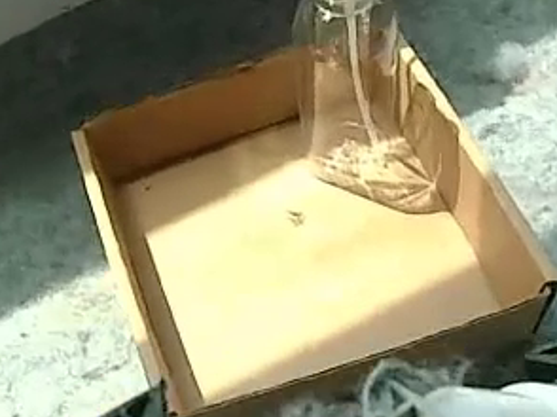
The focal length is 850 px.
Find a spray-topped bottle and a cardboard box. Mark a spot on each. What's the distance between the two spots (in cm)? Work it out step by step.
Spray-topped bottle: pixel (345, 27), depth ≈ 32.8 cm
Cardboard box: pixel (269, 281), depth ≈ 37.3 cm
Difference across the image ≈ 10.0 cm
Depth difference = 37.3 - 32.8 = 4.5 cm
Total distance = √(difference across the image² + depth difference²) = √(10.0² + 4.5²) = 11.0 cm
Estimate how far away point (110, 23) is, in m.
0.479
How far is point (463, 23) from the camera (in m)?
0.437
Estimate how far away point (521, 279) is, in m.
0.333
